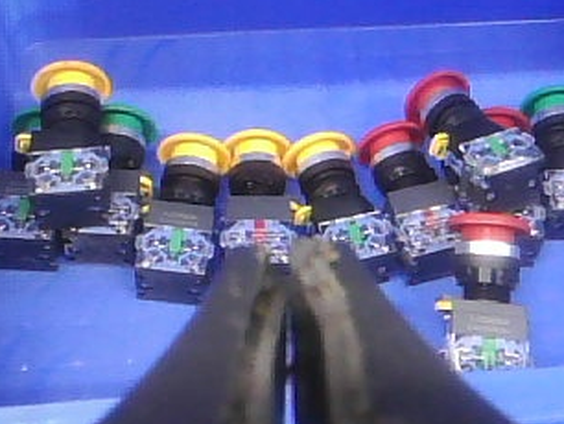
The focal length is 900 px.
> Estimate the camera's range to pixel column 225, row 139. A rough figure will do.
Roughly 50 cm.
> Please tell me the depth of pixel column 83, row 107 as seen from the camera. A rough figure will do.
Roughly 43 cm.
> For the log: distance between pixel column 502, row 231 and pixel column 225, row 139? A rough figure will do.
Roughly 17 cm.
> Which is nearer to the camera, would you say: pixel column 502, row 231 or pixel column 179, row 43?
Pixel column 502, row 231.
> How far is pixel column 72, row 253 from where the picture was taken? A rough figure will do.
Roughly 44 cm.
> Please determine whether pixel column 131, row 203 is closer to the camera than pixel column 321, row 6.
Yes.
